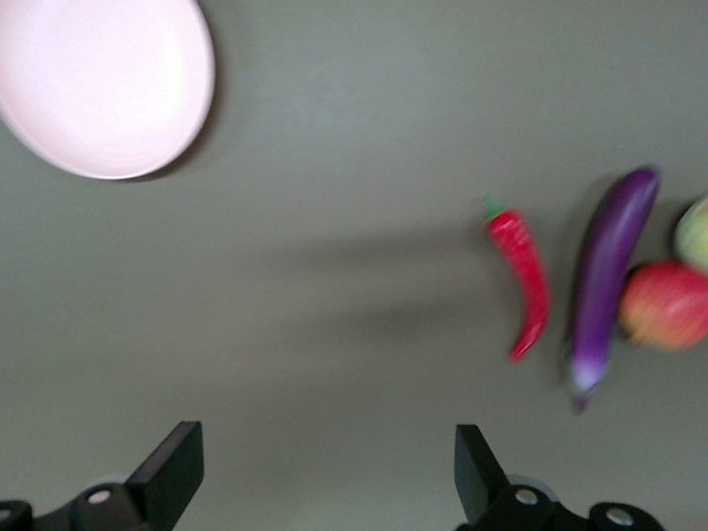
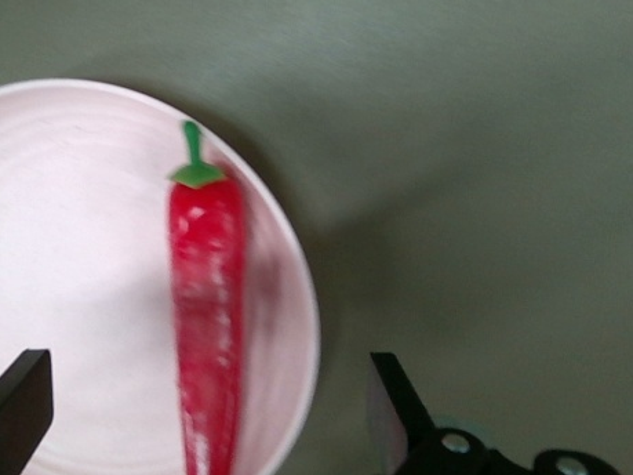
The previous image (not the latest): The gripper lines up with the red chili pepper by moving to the right.
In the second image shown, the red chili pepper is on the left.
